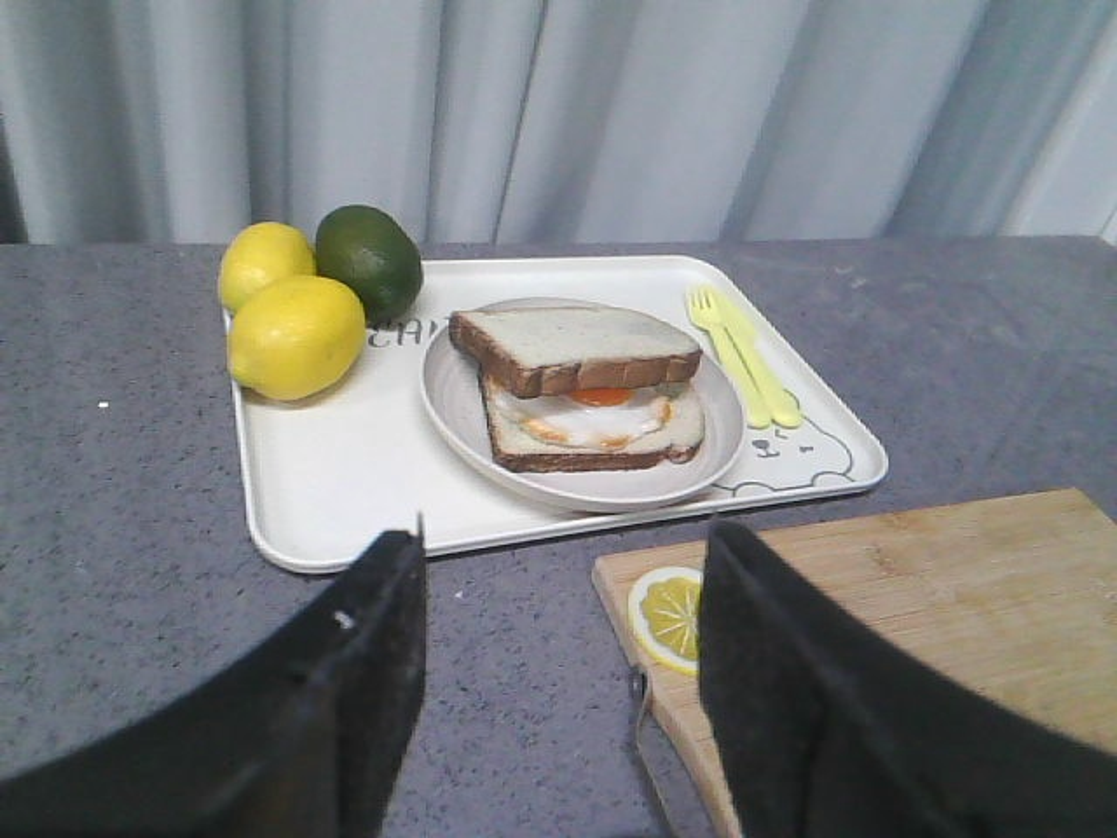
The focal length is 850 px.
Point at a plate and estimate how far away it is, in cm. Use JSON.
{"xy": [451, 391], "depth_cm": 53.1}
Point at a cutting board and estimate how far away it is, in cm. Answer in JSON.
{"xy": [995, 592], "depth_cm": 45.3}
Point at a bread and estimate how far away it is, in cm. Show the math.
Pixel: (555, 350)
Edges: (471, 354), (699, 345)
Size in the image = √((699 - 471)² + (354 - 345)²) = 228 px
True size ≈ 13.9 cm
Depth = focal length · true size / size in the image = 850 · 13.9 / 228 = 51.8 cm
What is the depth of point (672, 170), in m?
0.76
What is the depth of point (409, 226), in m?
0.67
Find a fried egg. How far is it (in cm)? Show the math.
Pixel: (603, 419)
Edges: (508, 419), (669, 419)
Size in the image = 669 - 508 = 161 px
True size ≈ 9.7 cm
Depth = focal length · true size / size in the image = 850 · 9.7 / 161 = 51.2 cm
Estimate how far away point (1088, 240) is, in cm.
91.8
